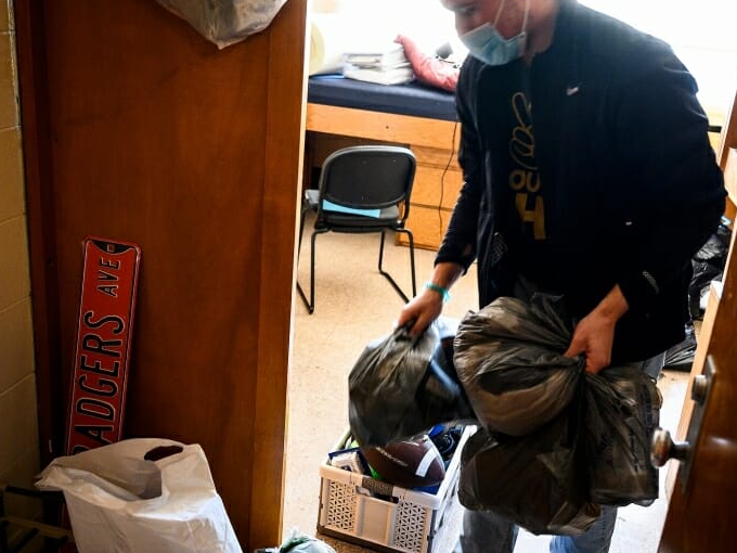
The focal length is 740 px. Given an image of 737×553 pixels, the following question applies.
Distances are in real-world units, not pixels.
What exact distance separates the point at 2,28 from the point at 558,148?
1081 millimetres

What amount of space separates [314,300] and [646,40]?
7.78ft

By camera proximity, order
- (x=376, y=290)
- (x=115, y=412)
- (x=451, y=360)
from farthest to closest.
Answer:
1. (x=376, y=290)
2. (x=115, y=412)
3. (x=451, y=360)

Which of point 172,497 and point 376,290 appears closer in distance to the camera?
point 172,497

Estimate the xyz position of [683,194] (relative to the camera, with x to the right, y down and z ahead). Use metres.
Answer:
(0.51, -0.13, 1.18)

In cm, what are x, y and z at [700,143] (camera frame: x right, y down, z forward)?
(54, -22, 118)

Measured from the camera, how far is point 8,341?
1.63 meters

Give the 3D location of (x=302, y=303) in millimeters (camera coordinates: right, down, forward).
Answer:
(-297, 120, 3400)

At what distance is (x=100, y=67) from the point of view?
1.52 metres

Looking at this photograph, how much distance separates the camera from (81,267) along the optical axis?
1691mm

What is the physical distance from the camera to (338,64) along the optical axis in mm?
4477

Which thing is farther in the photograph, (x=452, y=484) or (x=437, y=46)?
(x=437, y=46)

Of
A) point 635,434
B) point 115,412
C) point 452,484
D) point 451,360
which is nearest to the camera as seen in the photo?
point 635,434

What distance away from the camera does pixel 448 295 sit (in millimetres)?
1542

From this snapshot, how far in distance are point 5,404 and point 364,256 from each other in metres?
2.56

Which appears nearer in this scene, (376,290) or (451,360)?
(451,360)

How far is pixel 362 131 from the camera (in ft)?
13.4

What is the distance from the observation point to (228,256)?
159 centimetres

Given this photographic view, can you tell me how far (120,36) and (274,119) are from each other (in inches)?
14.1

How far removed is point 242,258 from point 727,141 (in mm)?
1468

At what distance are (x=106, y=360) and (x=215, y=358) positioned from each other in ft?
0.82

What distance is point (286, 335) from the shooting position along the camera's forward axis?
63.2 inches

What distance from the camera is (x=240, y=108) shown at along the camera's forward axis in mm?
1470
